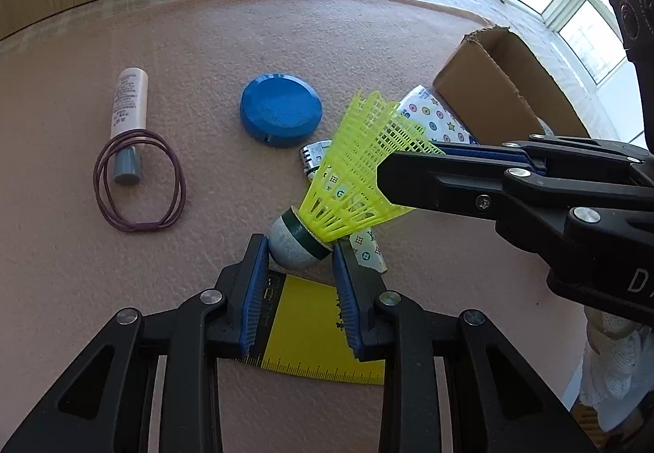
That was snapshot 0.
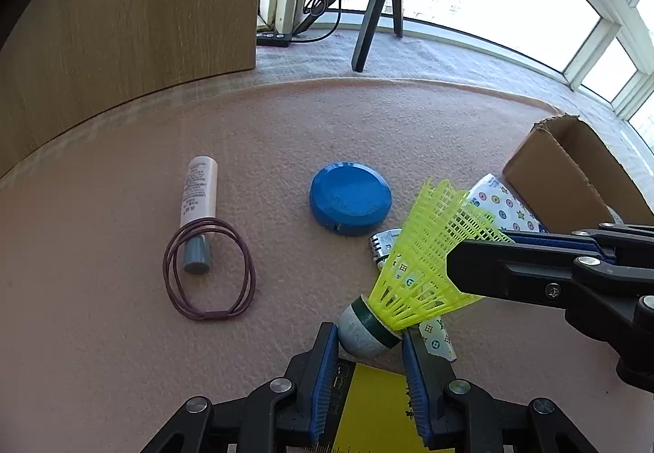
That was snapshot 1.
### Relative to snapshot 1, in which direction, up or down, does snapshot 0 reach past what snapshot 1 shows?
down

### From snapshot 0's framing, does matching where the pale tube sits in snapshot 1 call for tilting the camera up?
yes

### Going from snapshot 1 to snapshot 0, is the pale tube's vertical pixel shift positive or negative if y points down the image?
negative

